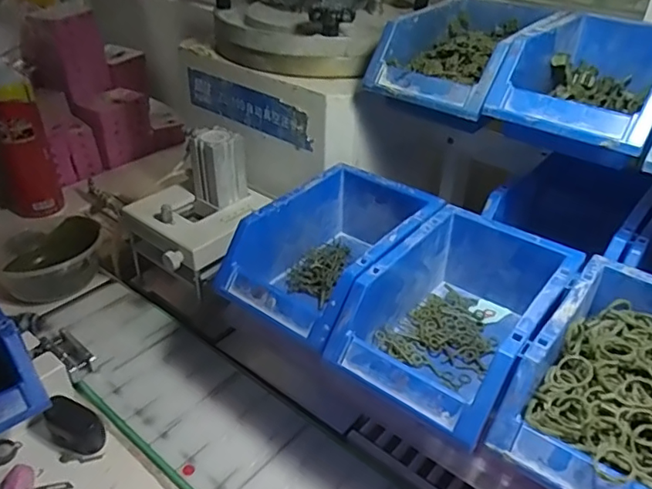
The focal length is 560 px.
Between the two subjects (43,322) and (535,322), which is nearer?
(535,322)

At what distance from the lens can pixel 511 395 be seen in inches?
13.72

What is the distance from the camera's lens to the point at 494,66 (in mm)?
457

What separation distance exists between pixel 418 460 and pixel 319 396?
0.391 feet

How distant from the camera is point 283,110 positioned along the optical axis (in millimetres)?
590

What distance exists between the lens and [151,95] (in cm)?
115.8

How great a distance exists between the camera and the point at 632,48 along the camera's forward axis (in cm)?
51.7

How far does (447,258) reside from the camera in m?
0.509

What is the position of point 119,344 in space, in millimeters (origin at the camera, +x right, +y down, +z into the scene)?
(-221, 107, 594)

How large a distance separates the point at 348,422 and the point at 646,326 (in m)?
0.269

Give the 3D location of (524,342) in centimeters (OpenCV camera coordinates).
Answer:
(12.7, 6.3, 35.7)

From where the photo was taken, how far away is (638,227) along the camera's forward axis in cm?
47.7

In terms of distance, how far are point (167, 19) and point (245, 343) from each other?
0.825 m

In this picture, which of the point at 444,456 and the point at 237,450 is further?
the point at 237,450

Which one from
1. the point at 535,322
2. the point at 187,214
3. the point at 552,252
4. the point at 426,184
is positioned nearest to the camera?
the point at 535,322

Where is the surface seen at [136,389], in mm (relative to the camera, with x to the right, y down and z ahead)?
(-187, 143, 547)

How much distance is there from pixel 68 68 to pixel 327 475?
2.361 feet

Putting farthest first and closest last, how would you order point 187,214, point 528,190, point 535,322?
point 187,214 > point 528,190 > point 535,322

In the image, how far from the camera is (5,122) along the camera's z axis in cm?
73.0

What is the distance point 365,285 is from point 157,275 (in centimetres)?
36.8

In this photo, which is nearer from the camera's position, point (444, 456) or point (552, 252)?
point (444, 456)

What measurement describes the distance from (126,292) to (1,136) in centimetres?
28.2

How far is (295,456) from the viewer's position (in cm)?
48.9
